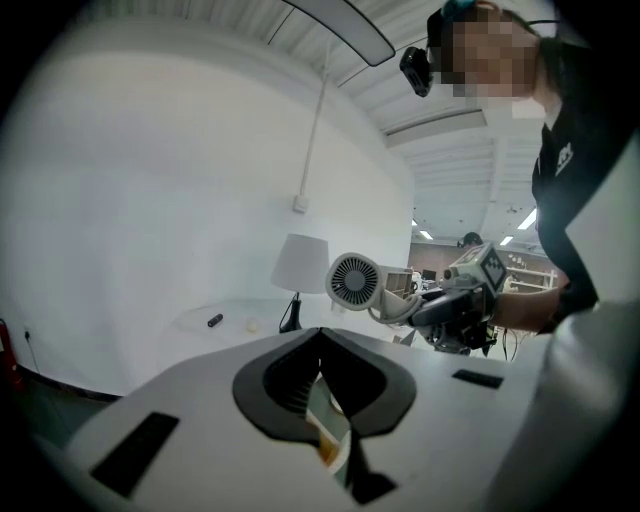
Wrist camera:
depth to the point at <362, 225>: 4.3 ft.
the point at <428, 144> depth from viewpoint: 4.7 ft.
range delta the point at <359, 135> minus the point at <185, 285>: 2.1 ft.
